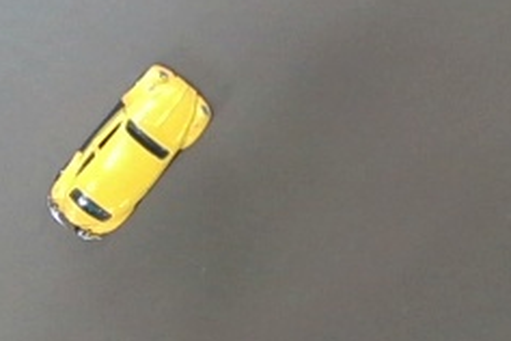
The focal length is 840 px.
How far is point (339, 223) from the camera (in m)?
0.526
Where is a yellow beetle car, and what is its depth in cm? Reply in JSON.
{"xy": [160, 117], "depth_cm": 47.7}
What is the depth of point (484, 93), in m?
0.515
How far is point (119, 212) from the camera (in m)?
0.484
